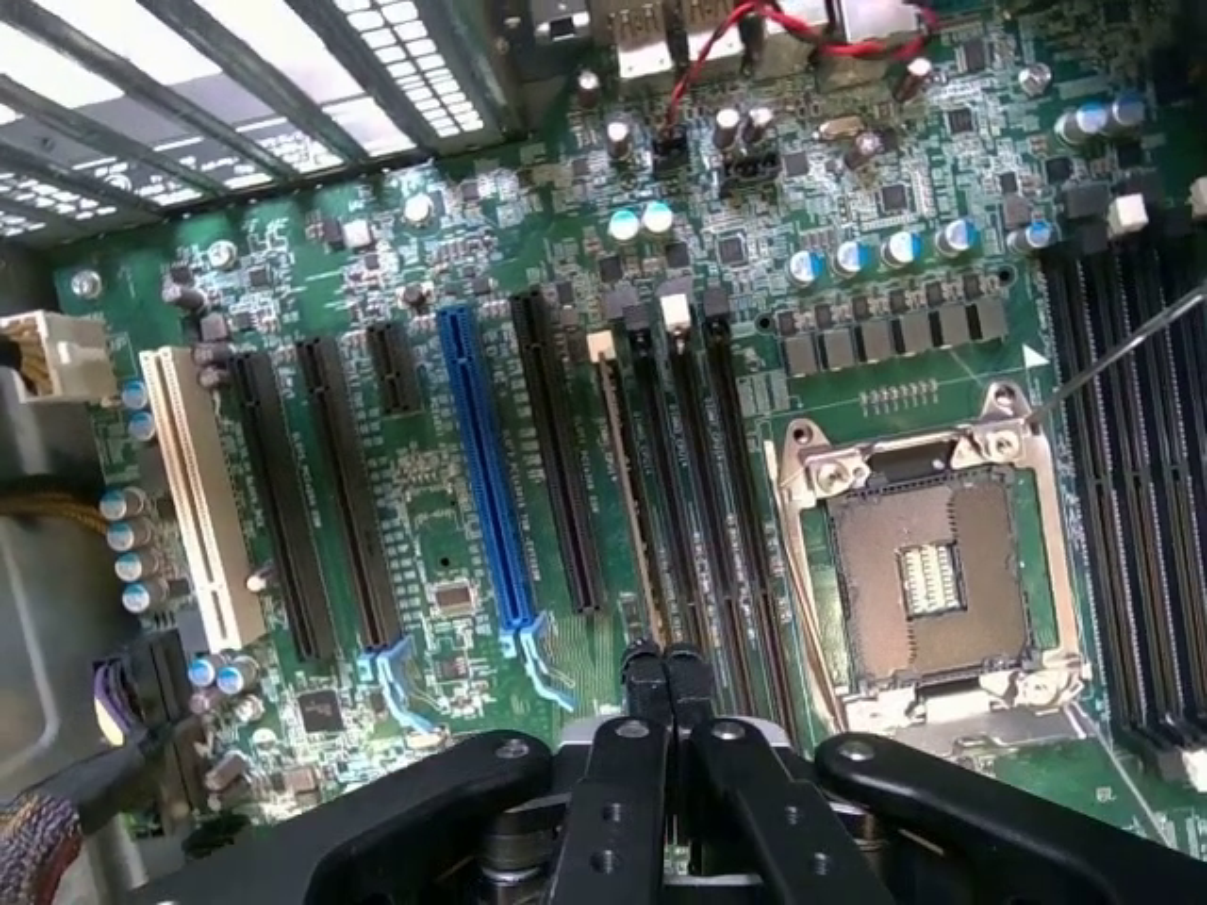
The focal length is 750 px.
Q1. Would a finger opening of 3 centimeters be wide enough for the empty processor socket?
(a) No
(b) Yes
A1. (a) No

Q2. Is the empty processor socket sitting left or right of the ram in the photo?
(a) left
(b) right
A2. (b) right

